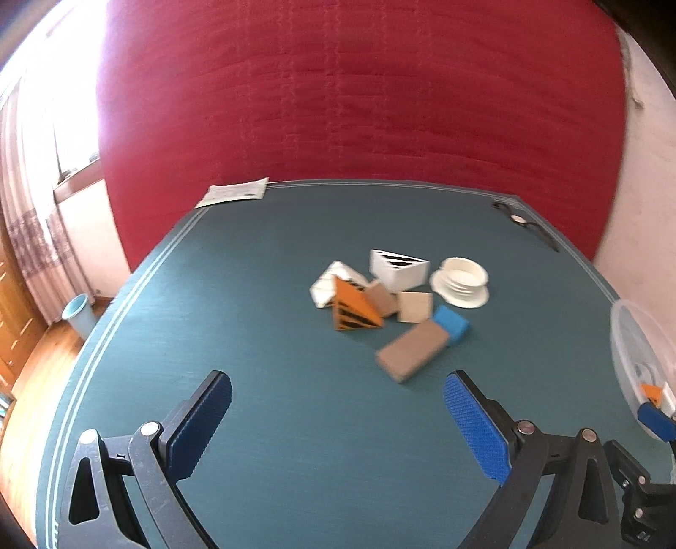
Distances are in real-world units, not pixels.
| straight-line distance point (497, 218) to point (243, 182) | 56.1 cm. |
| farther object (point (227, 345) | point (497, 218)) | Point (497, 218). |
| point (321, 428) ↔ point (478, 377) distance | 12.8 cm. |
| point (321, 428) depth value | 15.9 cm. |
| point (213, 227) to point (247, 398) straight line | 31.2 cm. |
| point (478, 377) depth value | 18.2 cm. |
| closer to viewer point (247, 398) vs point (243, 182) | Point (247, 398). |
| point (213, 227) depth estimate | 38.0 cm. |
